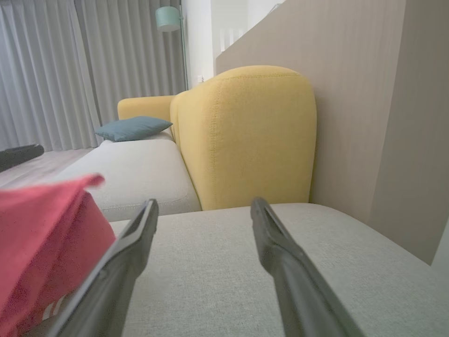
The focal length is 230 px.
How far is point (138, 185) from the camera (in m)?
0.720
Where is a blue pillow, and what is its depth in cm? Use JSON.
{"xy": [131, 129], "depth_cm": 167.1}
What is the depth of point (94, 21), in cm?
311.1
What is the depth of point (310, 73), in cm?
64.0
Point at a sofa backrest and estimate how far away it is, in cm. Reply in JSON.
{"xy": [243, 116], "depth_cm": 55.1}
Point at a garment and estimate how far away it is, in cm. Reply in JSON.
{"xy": [29, 235], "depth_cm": 20.8}
